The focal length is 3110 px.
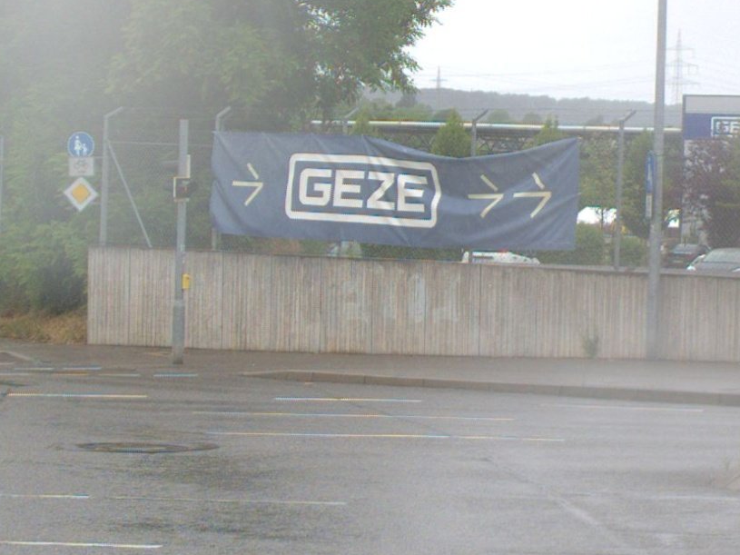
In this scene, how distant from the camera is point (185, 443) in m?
24.7

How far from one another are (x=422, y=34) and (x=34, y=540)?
35.0 m

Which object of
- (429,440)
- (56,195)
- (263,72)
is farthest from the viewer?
(56,195)

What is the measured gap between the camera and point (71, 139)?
5424 cm

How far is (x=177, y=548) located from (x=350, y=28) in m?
34.5

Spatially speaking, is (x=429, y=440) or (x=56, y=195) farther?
(x=56, y=195)

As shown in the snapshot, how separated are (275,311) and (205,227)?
4.51 meters

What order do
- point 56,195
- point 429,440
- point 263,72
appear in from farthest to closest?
point 56,195 > point 263,72 > point 429,440

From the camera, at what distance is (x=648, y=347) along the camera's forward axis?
4054cm

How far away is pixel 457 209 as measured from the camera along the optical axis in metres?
42.9

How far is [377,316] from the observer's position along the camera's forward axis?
4384 centimetres

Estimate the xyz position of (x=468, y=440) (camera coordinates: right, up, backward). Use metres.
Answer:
(0.82, -1.33, -25.64)

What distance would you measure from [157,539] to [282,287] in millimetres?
28676

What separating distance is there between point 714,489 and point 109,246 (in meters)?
30.1

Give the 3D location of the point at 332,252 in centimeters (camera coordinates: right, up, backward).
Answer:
(-53, 36, -4454)

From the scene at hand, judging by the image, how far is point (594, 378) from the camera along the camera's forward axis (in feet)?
116

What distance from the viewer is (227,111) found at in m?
51.3

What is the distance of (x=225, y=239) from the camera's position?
50.0 metres

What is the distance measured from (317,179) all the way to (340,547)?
28.9 meters

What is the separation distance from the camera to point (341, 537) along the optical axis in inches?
635

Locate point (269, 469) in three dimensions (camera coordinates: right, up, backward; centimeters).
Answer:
(-71, -133, -2181)
